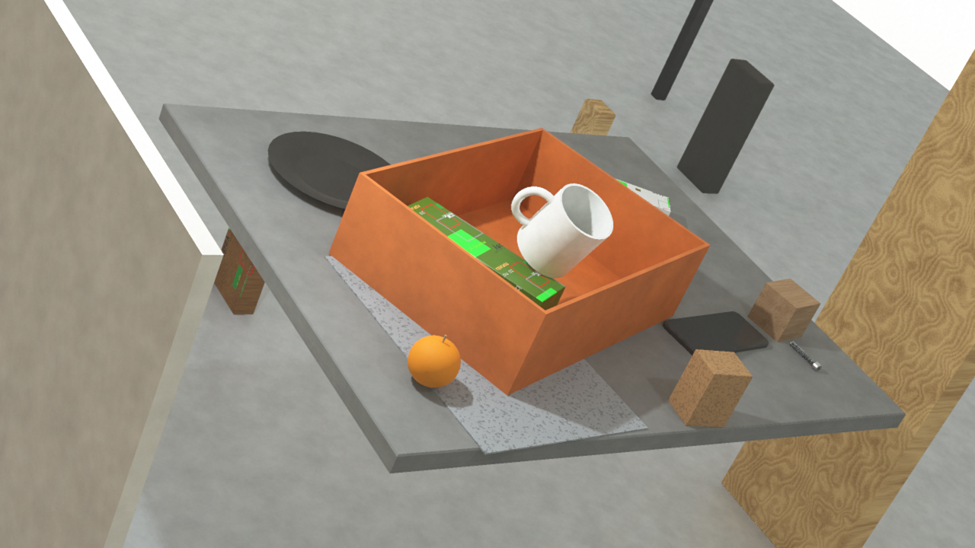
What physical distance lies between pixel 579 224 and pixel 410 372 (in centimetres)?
33.1

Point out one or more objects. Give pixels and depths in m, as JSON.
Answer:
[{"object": "phone", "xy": [715, 332], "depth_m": 2.119}, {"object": "mug", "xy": [557, 233], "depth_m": 1.875}]

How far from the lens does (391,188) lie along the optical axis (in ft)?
6.37

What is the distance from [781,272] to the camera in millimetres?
4518

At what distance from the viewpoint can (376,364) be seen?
5.803 ft

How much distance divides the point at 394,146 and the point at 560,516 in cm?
116.2

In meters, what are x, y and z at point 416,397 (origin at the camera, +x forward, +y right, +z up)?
(1.743, -0.080, -0.139)

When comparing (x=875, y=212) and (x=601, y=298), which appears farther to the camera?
(x=875, y=212)

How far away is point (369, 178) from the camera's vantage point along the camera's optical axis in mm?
1867

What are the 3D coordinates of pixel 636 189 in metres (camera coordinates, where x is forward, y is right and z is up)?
(2.339, 0.224, 0.127)

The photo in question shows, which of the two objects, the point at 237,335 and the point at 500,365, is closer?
the point at 500,365

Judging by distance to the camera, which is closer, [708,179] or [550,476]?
[550,476]

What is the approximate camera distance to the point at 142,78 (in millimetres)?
4047

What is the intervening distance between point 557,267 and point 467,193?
0.26 metres

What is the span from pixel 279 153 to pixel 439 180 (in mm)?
222

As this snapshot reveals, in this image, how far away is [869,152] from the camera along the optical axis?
566.7 centimetres

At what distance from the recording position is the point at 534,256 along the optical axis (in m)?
1.91

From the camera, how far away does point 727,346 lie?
209.9 cm
